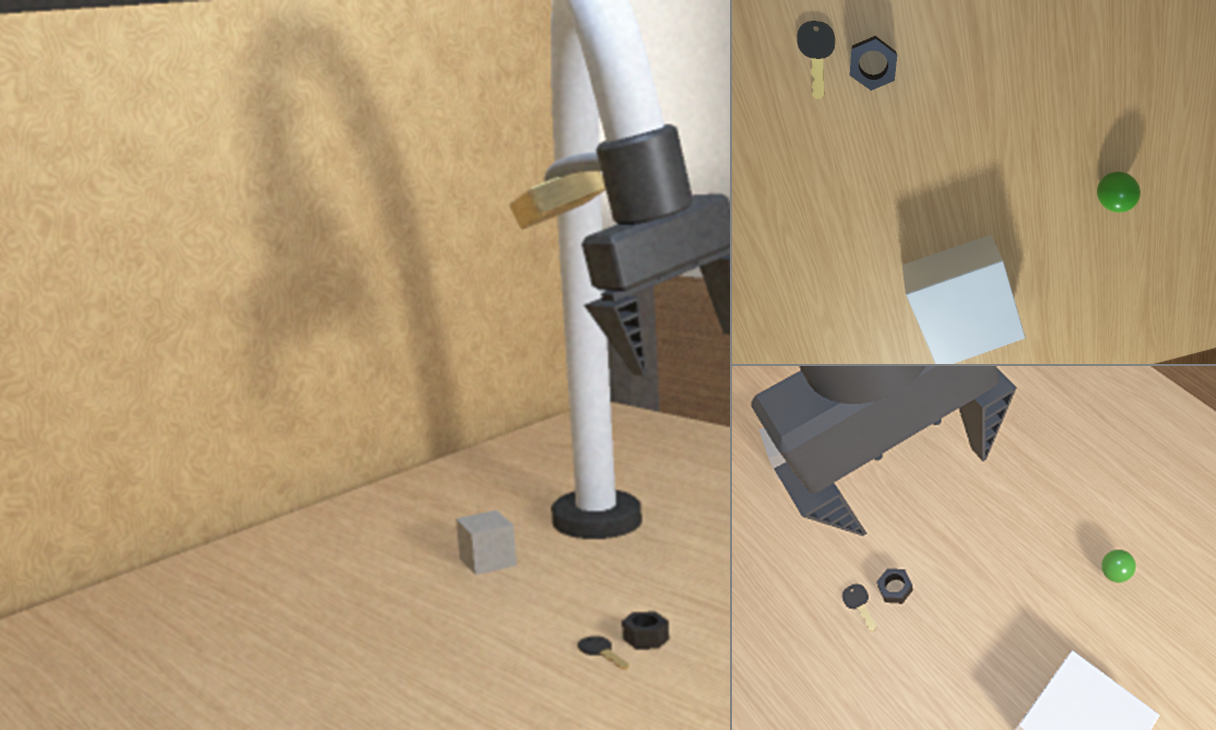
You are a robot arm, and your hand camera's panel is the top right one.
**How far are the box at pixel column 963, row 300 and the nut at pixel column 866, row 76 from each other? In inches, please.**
~8.1 in

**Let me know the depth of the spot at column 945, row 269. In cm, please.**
~39.2 cm

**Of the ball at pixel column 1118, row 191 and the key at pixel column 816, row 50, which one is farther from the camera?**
The ball

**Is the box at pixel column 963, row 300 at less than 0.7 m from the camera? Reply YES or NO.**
YES

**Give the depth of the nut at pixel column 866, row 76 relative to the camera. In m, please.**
~0.318 m

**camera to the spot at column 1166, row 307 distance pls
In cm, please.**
~51.3 cm

